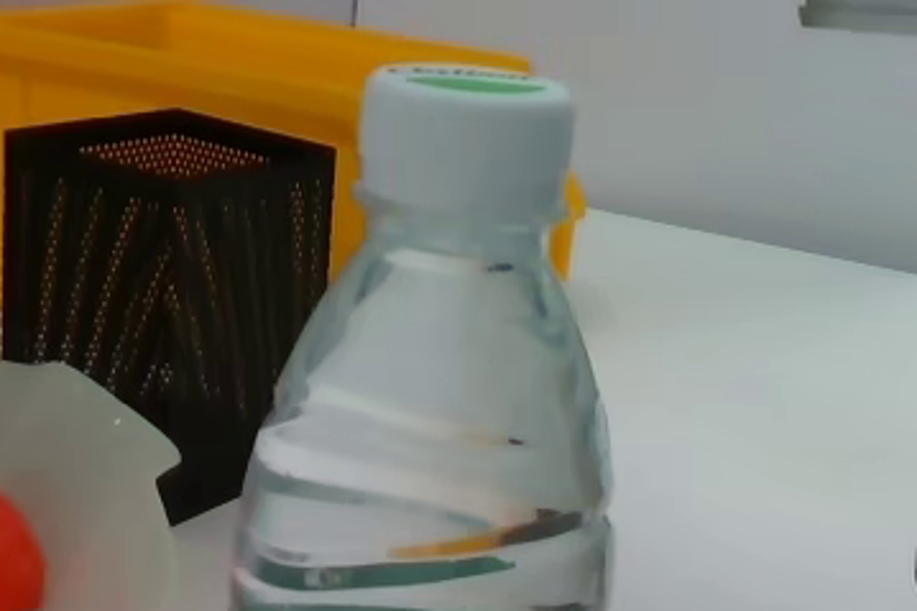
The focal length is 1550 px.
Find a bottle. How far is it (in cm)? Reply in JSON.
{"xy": [422, 535], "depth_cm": 21.8}
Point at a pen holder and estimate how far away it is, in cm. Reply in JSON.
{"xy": [167, 290], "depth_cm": 44.7}
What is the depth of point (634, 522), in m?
0.507
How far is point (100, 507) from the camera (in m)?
0.372
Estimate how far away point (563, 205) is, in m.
0.235
